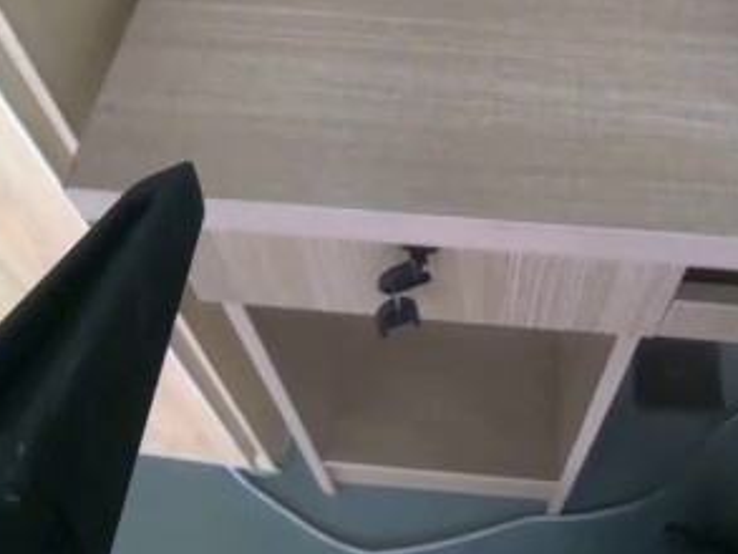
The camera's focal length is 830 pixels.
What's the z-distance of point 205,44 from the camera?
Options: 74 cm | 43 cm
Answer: 43 cm
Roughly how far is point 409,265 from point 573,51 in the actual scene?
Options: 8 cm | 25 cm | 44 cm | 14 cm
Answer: 14 cm
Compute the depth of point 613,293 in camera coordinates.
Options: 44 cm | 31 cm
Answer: 44 cm
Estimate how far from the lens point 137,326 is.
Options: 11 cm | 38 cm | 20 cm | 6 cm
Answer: 11 cm
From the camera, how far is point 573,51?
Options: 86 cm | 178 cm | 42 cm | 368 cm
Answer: 42 cm
